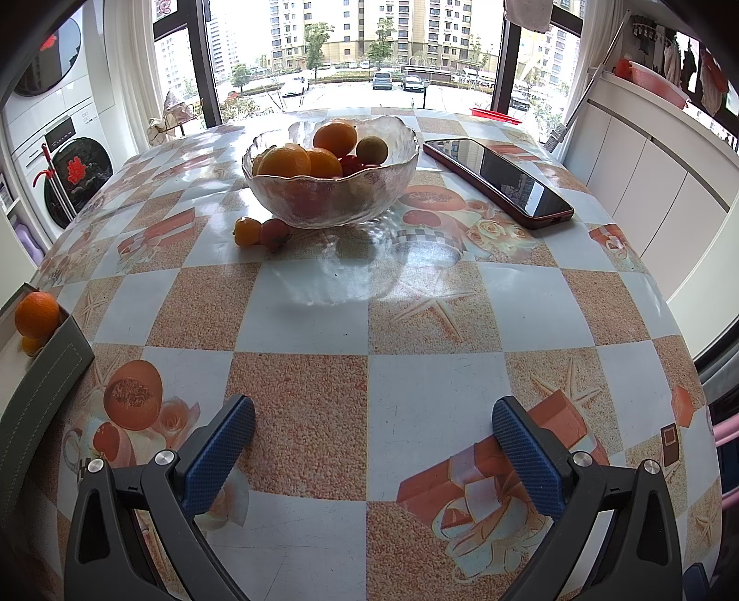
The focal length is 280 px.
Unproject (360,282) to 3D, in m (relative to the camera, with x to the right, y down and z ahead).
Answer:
(-0.006, -0.018, 0.154)

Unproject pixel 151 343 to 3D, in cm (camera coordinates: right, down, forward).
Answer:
(-12.9, 1.6, 12.9)

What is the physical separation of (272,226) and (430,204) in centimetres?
11.6

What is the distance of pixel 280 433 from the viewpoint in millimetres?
106

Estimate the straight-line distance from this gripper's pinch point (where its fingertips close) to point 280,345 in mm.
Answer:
48

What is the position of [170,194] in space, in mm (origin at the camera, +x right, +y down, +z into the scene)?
(-222, -134, 236)

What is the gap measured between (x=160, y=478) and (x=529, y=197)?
0.28 metres

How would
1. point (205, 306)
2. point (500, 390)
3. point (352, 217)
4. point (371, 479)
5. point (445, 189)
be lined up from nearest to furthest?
1. point (371, 479)
2. point (500, 390)
3. point (205, 306)
4. point (352, 217)
5. point (445, 189)

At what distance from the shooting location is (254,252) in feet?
0.56

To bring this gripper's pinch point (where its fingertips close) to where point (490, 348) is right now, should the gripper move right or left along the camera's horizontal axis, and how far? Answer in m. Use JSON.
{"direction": "right", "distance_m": 0.058}

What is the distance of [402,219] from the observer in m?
0.19

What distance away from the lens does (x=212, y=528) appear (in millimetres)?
78

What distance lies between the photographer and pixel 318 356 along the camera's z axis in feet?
0.42

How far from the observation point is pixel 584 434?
0.327 ft

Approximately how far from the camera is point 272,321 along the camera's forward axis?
139mm

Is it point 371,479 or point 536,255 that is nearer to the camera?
point 371,479

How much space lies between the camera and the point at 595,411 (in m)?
0.11

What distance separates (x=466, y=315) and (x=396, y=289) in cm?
4.0

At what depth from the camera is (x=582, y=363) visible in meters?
0.12

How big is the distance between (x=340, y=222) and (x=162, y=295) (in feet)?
0.42

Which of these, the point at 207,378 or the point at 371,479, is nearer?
the point at 371,479

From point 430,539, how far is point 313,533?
4.4 cm

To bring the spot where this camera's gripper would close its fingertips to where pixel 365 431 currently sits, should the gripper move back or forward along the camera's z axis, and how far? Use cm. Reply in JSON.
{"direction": "back", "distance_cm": 2.3}

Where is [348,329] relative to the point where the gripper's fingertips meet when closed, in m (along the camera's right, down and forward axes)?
(-0.011, -0.028, 0.005)

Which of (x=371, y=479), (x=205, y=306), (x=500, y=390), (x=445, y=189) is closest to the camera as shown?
(x=371, y=479)

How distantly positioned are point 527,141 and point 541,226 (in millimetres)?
248

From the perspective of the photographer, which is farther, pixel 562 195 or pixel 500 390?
pixel 562 195
